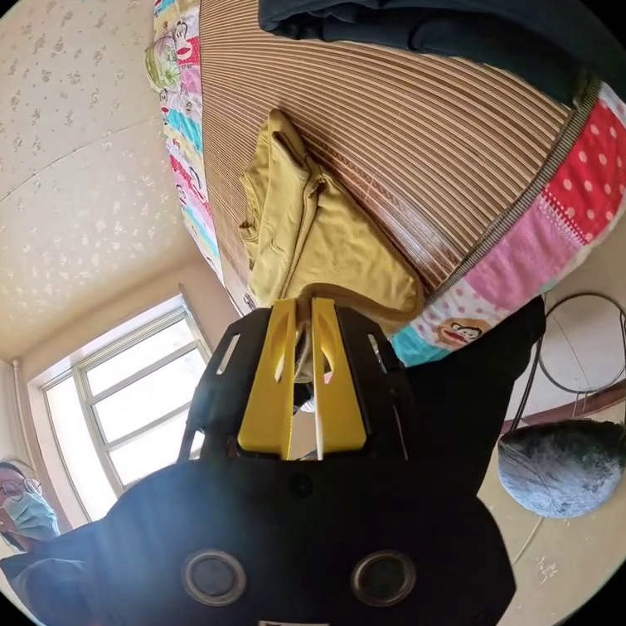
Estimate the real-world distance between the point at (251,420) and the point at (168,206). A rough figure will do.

Best guess: 200 centimetres.

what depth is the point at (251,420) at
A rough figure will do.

Somewhere near 7 centimetres.

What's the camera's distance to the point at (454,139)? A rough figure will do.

The point at (454,139) sits about 17 centimetres away.

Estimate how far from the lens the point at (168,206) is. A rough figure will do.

149 centimetres or so.

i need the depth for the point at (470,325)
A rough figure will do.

Roughly 27 centimetres from the viewpoint.

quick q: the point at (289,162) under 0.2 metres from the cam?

no

